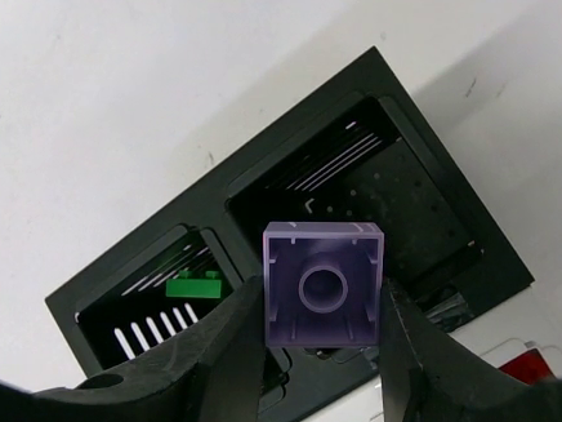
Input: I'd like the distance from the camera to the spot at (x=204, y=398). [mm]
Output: Maybe 80 millimetres.
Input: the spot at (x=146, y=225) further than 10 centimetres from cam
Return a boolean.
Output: True
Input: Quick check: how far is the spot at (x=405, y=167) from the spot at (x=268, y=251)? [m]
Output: It's about 0.17 metres.
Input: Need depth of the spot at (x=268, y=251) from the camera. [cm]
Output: 14 centimetres, roughly.
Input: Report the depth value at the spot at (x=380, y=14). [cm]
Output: Its depth is about 32 centimetres.
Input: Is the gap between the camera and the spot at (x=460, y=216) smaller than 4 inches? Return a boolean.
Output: False
